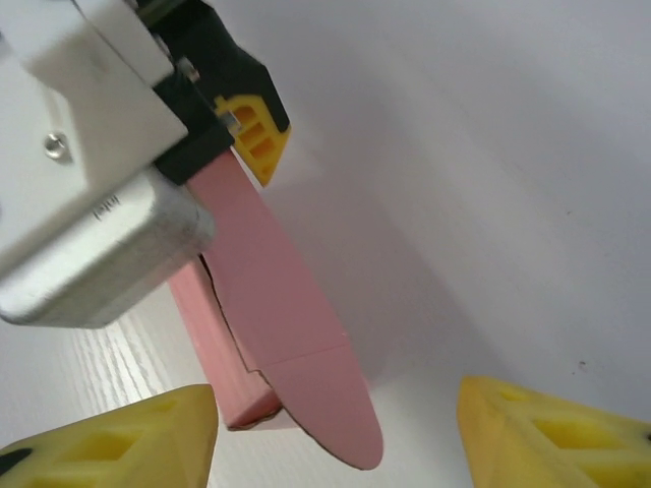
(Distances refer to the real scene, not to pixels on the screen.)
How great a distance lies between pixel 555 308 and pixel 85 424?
23.7 cm

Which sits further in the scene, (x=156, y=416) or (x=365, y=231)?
(x=365, y=231)

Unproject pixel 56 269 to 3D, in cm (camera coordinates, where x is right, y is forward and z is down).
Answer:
(-4.6, 6.7, 0.4)

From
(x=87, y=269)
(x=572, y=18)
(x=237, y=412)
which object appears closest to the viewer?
(x=87, y=269)

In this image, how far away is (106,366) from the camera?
0.23 m

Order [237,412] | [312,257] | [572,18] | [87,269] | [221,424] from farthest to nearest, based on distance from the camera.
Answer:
[572,18] → [312,257] → [221,424] → [237,412] → [87,269]

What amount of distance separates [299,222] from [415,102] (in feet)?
0.41

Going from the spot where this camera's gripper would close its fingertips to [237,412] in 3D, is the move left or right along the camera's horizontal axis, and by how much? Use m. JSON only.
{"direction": "left", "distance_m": 0.029}

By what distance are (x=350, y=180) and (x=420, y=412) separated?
0.15 meters

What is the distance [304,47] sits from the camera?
32.1 cm

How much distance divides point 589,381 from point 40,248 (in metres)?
0.25

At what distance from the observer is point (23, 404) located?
0.23m

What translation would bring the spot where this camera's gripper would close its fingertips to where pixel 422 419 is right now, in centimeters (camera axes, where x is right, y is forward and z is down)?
(5.0, 11.9, 5.9)

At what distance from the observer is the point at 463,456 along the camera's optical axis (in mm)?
205

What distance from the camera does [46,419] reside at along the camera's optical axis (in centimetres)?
22.6

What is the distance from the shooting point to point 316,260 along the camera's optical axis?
25.1 cm

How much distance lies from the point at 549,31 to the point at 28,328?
1.409 ft

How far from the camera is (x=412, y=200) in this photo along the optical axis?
0.26m

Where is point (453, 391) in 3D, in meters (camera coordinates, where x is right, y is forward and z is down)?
(0.069, 0.217, 0.081)

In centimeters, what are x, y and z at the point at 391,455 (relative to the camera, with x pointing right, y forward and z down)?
(3.3, 20.7, 11.2)

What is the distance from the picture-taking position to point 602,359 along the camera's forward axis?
0.713 ft

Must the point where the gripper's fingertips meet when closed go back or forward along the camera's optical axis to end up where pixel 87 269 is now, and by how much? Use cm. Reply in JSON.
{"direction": "back", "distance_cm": 2.5}

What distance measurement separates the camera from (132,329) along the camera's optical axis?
0.24m

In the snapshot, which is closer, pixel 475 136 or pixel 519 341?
pixel 519 341

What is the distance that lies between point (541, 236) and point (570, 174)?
2.03 inches

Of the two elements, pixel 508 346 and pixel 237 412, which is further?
pixel 508 346

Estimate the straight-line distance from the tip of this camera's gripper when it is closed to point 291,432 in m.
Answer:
0.14
